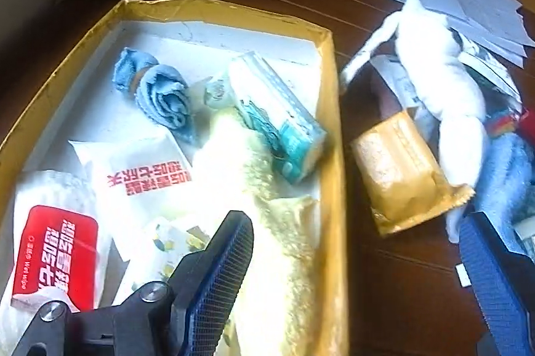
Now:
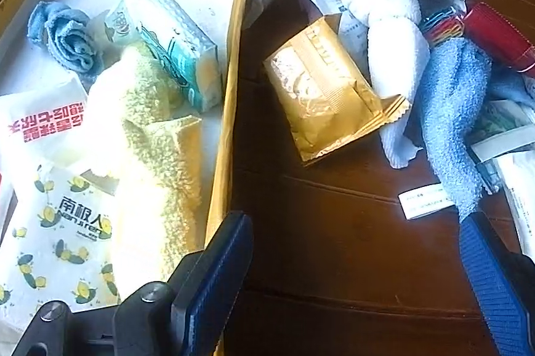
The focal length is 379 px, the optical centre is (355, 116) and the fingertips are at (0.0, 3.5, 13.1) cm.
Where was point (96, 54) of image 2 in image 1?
[189, 114]
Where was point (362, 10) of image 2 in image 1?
[437, 105]
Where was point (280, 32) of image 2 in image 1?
[361, 116]
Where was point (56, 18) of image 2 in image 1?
[157, 75]
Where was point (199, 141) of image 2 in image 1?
[313, 217]
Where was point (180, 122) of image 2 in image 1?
[301, 200]
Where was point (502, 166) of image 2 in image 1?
out of view
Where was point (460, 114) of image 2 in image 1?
[511, 201]
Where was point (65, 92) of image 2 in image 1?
[162, 148]
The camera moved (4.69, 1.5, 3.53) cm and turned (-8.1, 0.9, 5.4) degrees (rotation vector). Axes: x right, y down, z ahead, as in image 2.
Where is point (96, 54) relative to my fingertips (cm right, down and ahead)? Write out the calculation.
Same point in image 1: (189, 114)
Lens distortion: too large to triangulate
Depth by eye ≈ 19.1 cm
Right of the camera ≈ -16.0 cm
Down from the camera ≈ -3.9 cm
Offset = (right, down, depth) - fingertips = (-16.0, -3.9, 19.1) - (0.0, 3.5, 13.1) = (-16.0, -7.4, 6.0) cm
Would closing now pinch that exact spot? no
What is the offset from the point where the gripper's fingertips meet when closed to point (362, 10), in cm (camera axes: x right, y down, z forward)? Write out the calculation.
Same point in image 1: (437, 105)
Lens distortion: small
With the camera's turn undone = (437, 105) rotated by (8.1, -0.9, -5.4) degrees = (428, 43)
Shift in x = 428 - 362 = 66 px
Pixels from centre = 428 - 355 = 73 px
Depth = (focal length * move right - pixels from centre * move ahead) / shift = (379 * 4.69 - 73 * 3.53) / 66 = (1777.51 - 257.69) / 66 = 1519.82 / 66 = 23.0 cm
Right of the camera ≈ 0.4 cm
Down from the camera ≈ -6.7 cm
Offset = (right, down, depth) - fingertips = (0.4, -6.7, 23.0) - (0.0, 3.5, 13.1) = (0.4, -10.2, 9.9) cm
Would closing now pinch that exact spot? no
